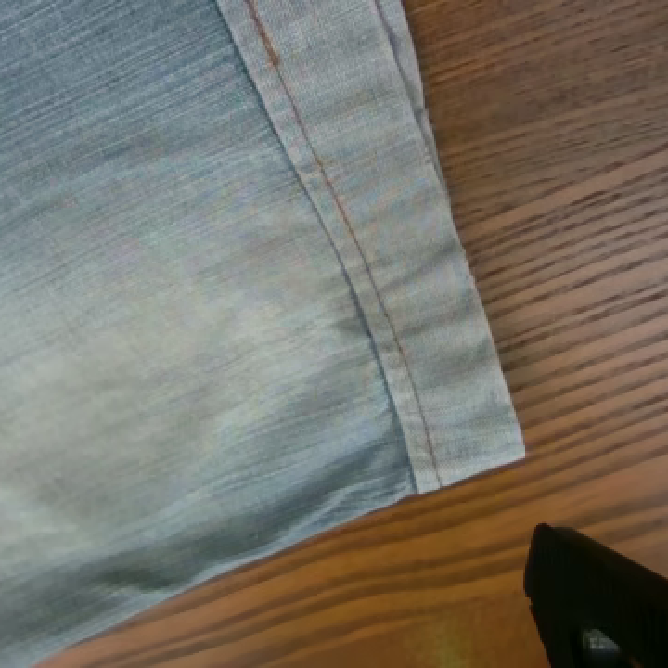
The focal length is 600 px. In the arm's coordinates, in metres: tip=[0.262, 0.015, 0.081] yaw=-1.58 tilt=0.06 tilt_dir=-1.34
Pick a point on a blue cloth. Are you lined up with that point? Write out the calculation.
Blue cloth: at (75, 318)
Where the gripper would land: (237, 321)
Error right in the image ~ -0.048 m
Error up in the image ~ 0.002 m
Image right, in the arm's axes = (cos(yaw), sin(yaw)) = (cos(-1.58), sin(-1.58)) = (-0.009, -1.000)
Image up, in the arm's axes = (-sin(yaw), cos(yaw)) = (1.000, -0.009)
Move = error right * image right + error up * image up = -0.048 * (-0.009, -1.000) + 0.002 * (1.000, -0.009) = (0.002, 0.048) m
New position = tip + move = (0.262, 0.015) + (0.002, 0.048) = (0.264, 0.063) m
Distance to move = sqrt(0.002**2 + 0.048**2) = 0.048 m
Lined up (within 0.02 m)? 0.048 >= 0.02, so no
